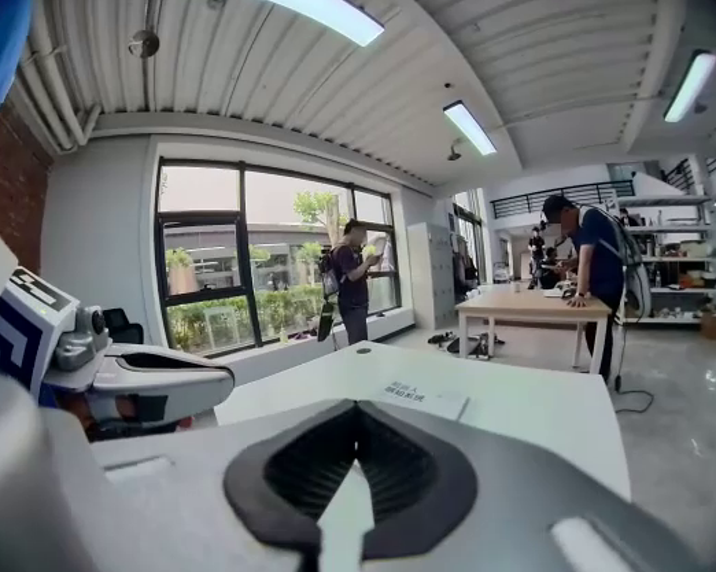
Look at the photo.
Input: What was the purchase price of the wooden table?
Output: The price of the wooden table cannot be determined from the photo.
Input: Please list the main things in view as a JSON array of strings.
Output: ["white table", "booklet", "wooden table", "people", "windows", "ceiling lights", "shelving unit", "lockers", "black chair", "gripper"]
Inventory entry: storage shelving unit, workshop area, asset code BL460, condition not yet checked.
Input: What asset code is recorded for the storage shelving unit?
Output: BL460
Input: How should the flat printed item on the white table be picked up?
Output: Gently, by one edge, without creasing it.
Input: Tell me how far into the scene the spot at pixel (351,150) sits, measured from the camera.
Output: approximately 8.8 ft
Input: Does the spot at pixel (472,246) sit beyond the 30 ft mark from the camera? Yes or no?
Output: no
